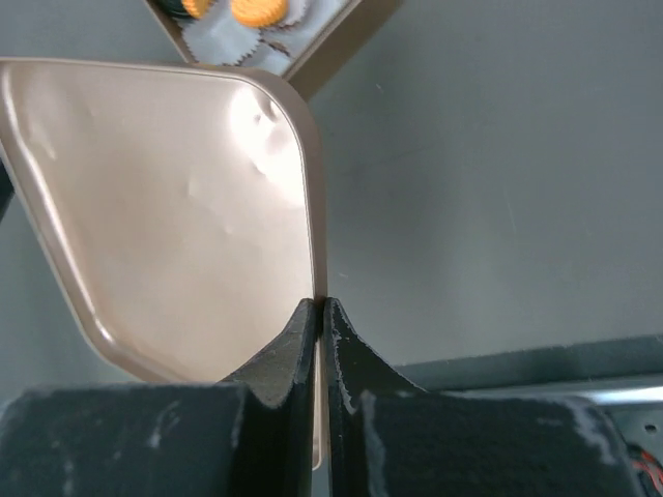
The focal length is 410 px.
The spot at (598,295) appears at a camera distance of 30.1 centimeters.
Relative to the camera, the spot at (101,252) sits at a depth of 21.4 centimeters.
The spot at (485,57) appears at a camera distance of 30.5 centimeters.
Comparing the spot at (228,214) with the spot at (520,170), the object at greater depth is the spot at (520,170).
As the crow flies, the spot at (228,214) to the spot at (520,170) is 23.9 centimeters.
